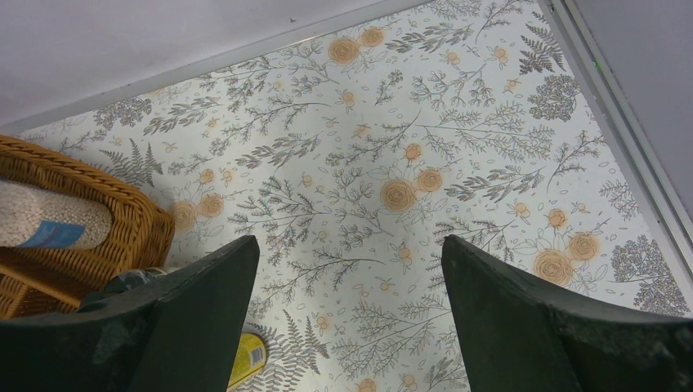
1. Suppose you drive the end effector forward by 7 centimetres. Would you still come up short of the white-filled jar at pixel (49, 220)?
Yep.
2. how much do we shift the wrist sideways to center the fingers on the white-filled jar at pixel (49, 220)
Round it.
Left 29 centimetres.
